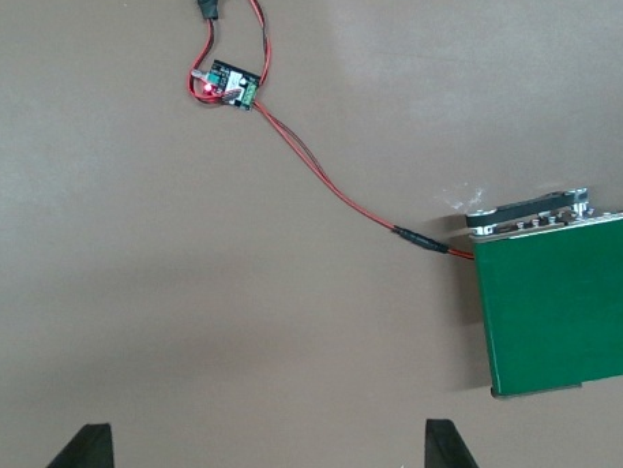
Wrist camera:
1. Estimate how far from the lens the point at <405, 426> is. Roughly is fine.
58 cm.
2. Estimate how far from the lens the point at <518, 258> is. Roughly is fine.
48 cm.
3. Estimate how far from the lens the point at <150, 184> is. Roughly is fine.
54 cm.
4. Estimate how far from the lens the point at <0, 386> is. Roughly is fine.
58 cm.
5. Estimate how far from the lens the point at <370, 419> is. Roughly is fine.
58 cm.
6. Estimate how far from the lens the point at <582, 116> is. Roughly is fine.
53 cm.
